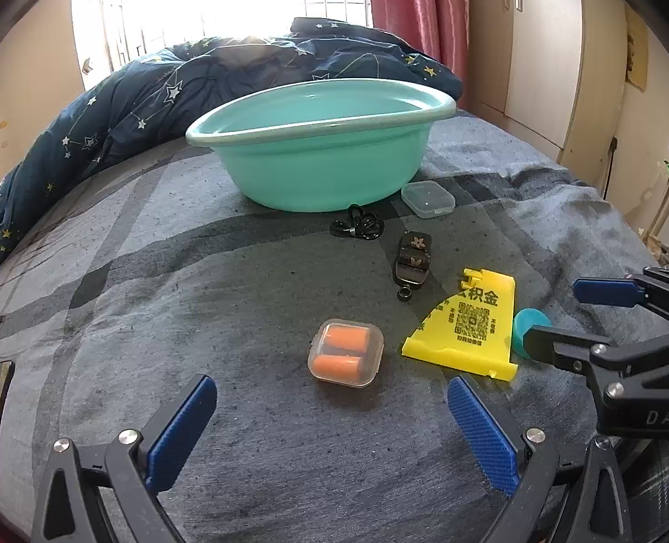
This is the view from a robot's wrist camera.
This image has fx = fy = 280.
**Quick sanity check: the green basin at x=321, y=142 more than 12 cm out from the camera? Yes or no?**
Yes.

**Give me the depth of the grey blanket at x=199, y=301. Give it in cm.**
Roughly 18.1 cm from the viewpoint.

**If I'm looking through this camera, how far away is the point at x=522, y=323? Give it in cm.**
Looks like 13.8 cm.

